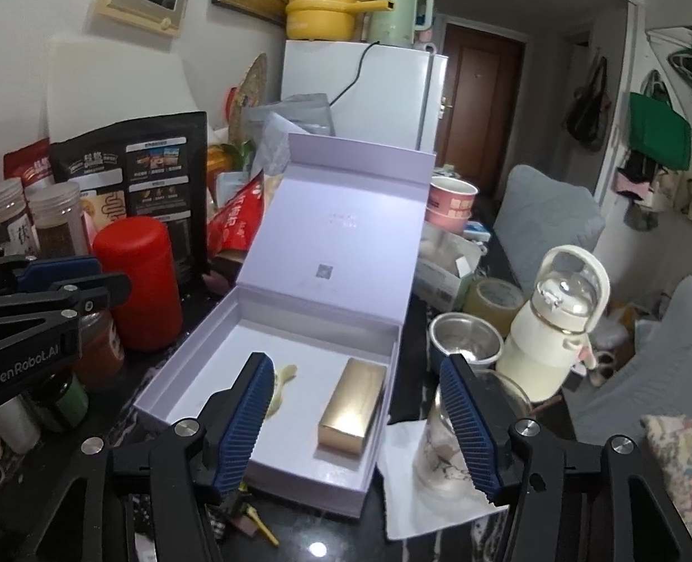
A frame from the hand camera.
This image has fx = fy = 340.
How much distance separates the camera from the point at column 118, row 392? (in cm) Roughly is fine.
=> About 33 cm from the camera.
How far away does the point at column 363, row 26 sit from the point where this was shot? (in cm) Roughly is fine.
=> Depth: 91 cm.
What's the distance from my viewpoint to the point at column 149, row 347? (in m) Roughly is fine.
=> Roughly 0.38 m.
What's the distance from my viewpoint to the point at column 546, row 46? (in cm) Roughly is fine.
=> I'd say 235 cm.
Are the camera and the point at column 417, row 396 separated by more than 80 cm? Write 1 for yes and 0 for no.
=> 0
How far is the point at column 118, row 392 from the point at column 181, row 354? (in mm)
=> Around 107 mm, point to point.
